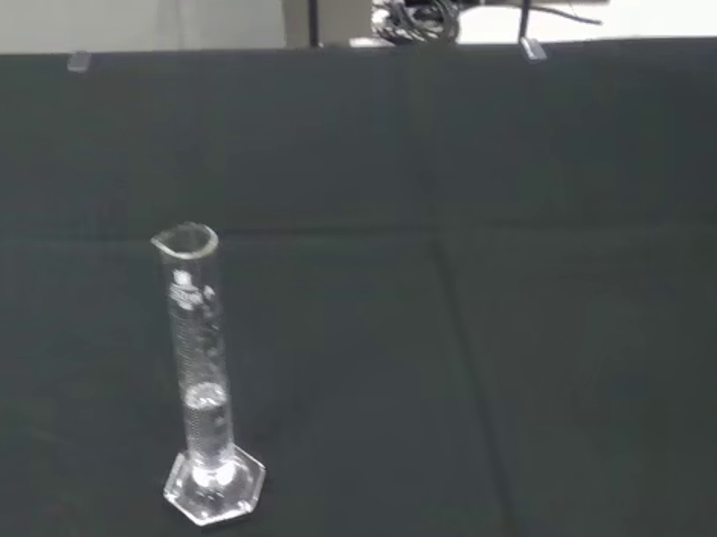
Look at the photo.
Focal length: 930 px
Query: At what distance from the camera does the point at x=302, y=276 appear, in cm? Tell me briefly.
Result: 73.6 centimetres from the camera.
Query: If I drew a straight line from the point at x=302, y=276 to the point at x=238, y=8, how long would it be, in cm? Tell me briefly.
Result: Straight line: 151.2 centimetres.
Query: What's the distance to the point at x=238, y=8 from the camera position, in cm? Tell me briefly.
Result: That's 210.8 centimetres.
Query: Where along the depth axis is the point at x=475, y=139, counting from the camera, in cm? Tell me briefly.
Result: I'd say 90.0 centimetres.
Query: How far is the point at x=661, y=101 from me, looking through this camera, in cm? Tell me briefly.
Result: 96.3 centimetres, roughly.
